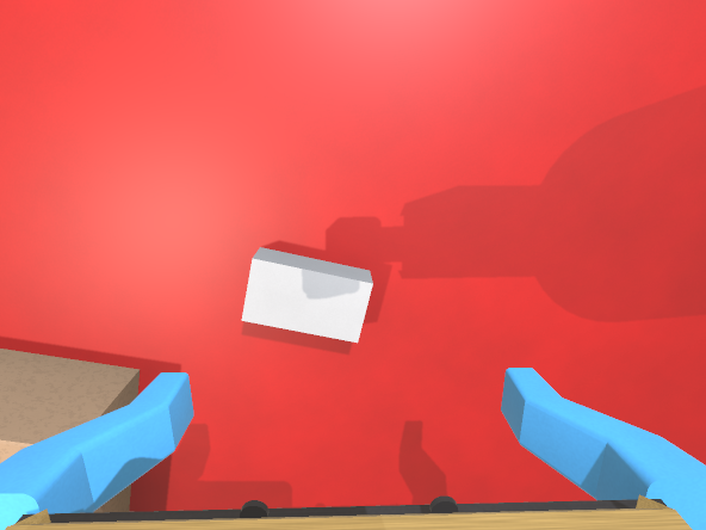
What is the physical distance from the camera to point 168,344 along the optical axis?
230mm

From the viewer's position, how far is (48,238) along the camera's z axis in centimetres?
21.2

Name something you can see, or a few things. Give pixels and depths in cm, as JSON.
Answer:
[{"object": "block", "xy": [307, 295], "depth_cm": 20.3}]

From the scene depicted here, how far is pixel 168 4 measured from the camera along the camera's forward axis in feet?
0.611

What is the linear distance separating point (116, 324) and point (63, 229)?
5.3 cm

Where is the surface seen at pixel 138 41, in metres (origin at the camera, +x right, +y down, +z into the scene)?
(-0.092, -0.097, 0.190)

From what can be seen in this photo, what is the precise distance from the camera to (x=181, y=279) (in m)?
0.220

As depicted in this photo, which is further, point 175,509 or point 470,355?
point 175,509

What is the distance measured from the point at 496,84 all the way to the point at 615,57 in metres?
0.056

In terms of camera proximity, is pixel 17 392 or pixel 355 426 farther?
pixel 355 426

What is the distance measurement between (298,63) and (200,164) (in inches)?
2.54

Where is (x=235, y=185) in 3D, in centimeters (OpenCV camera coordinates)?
(-5.6, -3.8, 20.8)

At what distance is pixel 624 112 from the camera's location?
0.205 meters

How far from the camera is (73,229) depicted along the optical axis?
0.693 feet

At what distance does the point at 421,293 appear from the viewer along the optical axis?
0.745 ft

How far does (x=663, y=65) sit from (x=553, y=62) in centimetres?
5.3

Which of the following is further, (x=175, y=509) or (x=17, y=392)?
(x=175, y=509)

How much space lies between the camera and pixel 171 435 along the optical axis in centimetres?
11.5
